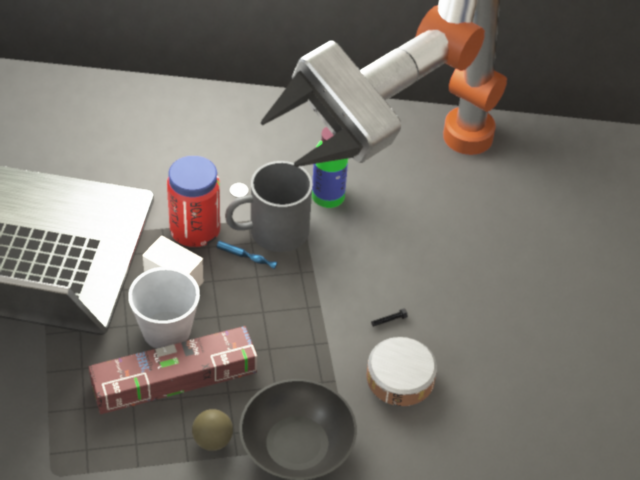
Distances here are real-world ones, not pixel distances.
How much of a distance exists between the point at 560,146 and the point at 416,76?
50.1 cm

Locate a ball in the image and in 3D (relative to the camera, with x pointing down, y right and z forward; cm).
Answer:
(212,430), at (22.2, -12.5, 154.1)

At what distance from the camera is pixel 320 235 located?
5.896 ft

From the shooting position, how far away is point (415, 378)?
1.61 m

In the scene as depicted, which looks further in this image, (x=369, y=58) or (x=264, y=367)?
(x=369, y=58)

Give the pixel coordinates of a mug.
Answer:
(275, 219)

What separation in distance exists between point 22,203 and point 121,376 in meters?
0.34

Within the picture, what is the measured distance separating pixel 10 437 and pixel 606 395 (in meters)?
0.73

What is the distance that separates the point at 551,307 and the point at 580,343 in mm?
65

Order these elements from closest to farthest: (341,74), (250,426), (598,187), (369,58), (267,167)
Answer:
(341,74) → (250,426) → (267,167) → (598,187) → (369,58)

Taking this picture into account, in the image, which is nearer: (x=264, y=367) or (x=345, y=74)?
(x=345, y=74)

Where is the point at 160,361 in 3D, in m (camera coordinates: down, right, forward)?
(0.147, -0.194, 1.608)

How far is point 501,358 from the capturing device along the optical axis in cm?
168.0

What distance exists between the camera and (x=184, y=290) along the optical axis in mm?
1664

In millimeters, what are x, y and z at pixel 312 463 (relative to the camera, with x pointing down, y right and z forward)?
(264, -9, 1565)

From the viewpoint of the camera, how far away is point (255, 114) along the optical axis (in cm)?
194.0

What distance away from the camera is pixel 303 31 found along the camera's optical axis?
201.5 cm

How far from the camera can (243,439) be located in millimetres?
1543

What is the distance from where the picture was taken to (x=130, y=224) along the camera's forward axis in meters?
1.78
